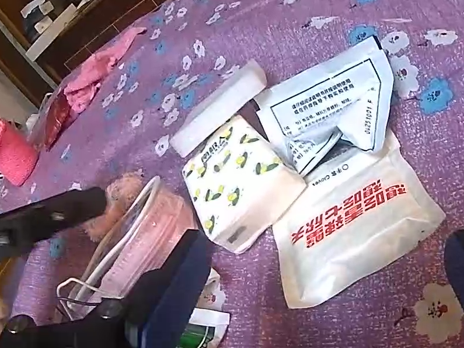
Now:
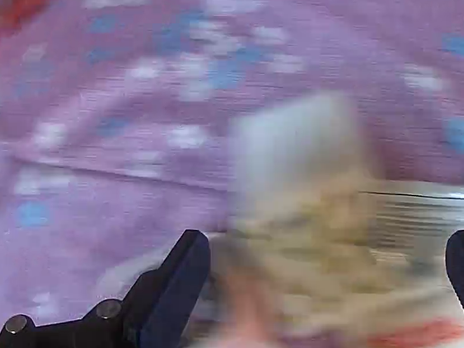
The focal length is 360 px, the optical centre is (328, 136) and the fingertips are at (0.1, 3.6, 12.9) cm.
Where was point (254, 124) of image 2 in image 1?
[201, 109]
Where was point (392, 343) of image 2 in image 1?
[318, 228]
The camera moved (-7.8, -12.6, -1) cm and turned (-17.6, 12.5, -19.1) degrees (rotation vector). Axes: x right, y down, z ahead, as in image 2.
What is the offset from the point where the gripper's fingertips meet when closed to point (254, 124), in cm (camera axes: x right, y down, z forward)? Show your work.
Match in image 1: (201, 109)
Lens distortion: small
Without the rotation = (201, 109) rotated by (17.6, -12.5, 19.1) degrees = (127, -83)
Parallax in y = -83 − 124 = -207 px
Pixels from centre = -83 − 136 = -219 px
Depth = (focal length × move down − pixels from centre × move ahead) ÷ parallax = (360 × (-12.6) − (-219) × (-1)) ÷ (-207) = (-4536 − 219) ÷ (-207) = -4755 ÷ (-207) = 23.0 cm
Right of the camera = (x − centre x) × depth ÷ focal length = (254 − 328) × 23.0 ÷ 360 = -4.7 cm
Down from the camera = (y − centre y) × depth ÷ focal length = (124 − 136) × 23.0 ÷ 360 = -0.8 cm
From the fingertips = (right, down, depth) − fingertips = (-4.7, -0.8, 23.0) − (0.1, 3.6, 12.9) = (-4.8, -4.4, 10.1) cm
Between the fingers? no
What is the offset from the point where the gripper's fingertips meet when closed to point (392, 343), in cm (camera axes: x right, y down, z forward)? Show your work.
Match in image 1: (318, 228)
Lens distortion: too large to triangulate
Depth ≈ 16.6 cm
Right of the camera ≈ 3.4 cm
Down from the camera ≈ 11.0 cm
From the fingertips = (right, down, depth) − fingertips = (3.4, 11.0, 16.6) − (0.1, 3.6, 12.9) = (3.3, 7.4, 3.7) cm
Between the fingers? no
